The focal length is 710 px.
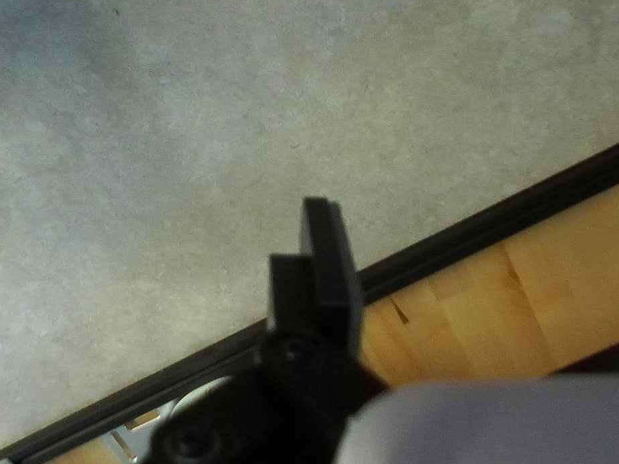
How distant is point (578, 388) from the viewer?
0.083 m

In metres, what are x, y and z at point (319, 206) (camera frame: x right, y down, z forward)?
(0.002, -0.005, 0.141)

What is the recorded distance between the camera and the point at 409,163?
1.477 feet

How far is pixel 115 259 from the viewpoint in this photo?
0.448 meters

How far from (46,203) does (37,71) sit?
8.3 cm

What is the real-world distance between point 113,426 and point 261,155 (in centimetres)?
21.9

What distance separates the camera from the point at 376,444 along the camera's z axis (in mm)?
76

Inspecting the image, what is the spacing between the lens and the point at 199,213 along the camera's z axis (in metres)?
0.443

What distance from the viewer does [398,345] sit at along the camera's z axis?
0.522 m

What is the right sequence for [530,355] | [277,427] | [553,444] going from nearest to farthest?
[553,444] < [277,427] < [530,355]

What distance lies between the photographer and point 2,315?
45.4cm

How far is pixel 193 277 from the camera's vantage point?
18.23 inches

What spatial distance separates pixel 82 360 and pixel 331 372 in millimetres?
414

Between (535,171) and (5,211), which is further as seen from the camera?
(535,171)

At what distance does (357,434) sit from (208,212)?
1.225 ft

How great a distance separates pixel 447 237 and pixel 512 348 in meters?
0.113

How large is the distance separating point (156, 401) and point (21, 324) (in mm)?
105

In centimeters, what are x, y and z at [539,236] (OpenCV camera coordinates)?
(14.9, 0.2, 49.5)

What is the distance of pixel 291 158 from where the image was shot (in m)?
0.436

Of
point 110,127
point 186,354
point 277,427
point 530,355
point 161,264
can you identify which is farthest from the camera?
point 530,355

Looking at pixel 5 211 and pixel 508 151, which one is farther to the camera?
pixel 508 151

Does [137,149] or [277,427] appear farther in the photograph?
[137,149]

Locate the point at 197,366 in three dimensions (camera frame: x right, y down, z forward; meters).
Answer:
(-0.077, 0.091, 0.485)
